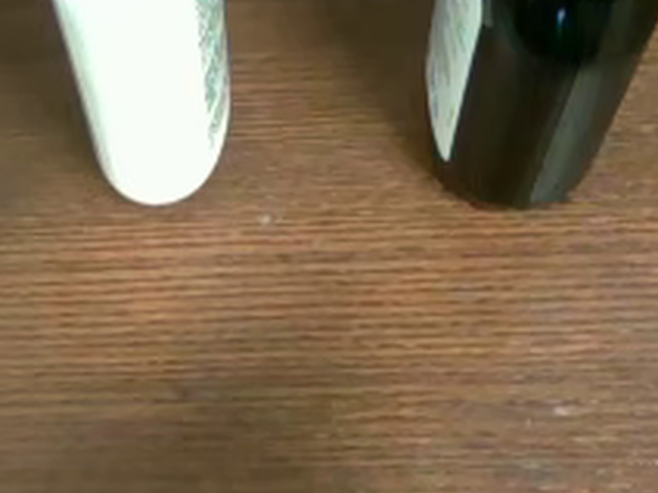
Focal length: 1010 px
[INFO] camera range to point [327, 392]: 0.196 m
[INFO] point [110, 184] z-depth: 0.217 m
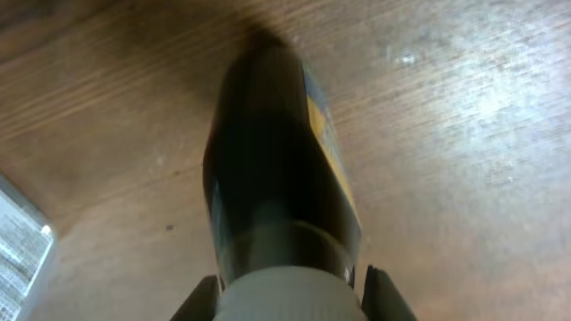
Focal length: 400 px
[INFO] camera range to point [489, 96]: 0.163 m
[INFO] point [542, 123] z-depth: 0.173 m
